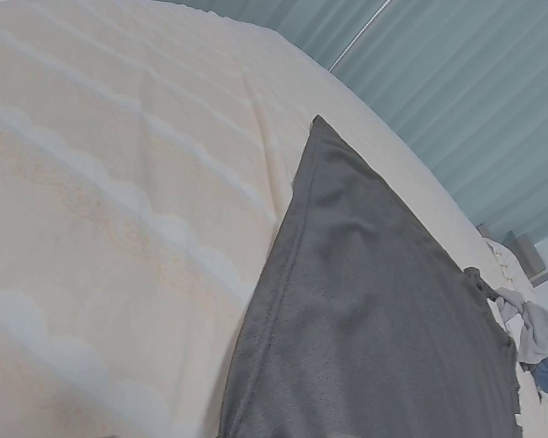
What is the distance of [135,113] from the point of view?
0.619 ft

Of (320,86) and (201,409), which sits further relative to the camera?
(320,86)

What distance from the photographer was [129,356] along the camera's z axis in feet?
0.292

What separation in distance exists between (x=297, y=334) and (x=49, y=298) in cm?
11.6

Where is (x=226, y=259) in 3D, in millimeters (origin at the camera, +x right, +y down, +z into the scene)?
(-25, 21, 149)

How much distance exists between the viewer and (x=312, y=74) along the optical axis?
0.847 meters

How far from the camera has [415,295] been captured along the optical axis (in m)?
0.271

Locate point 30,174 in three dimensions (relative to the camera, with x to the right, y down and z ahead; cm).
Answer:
(-11.1, -2.9, 10.8)

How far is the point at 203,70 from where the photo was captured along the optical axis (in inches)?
13.23

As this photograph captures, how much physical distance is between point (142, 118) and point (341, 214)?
0.588ft

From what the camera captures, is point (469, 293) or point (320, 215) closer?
point (320, 215)

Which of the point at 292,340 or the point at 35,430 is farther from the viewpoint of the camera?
the point at 292,340

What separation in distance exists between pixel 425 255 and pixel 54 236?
0.407 meters

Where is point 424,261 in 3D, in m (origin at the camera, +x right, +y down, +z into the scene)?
(0.197, 0.046, 0.360)

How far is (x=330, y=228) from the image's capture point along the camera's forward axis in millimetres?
232

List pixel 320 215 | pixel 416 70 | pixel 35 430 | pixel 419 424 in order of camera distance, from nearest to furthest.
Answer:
pixel 35 430
pixel 419 424
pixel 320 215
pixel 416 70

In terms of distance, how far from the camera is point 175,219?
0.145 metres

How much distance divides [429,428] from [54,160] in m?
0.297

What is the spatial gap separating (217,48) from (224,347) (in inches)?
18.91

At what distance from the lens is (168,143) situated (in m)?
0.187

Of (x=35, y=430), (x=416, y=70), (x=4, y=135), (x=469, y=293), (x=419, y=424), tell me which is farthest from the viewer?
(x=416, y=70)

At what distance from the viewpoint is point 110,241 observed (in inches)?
4.43
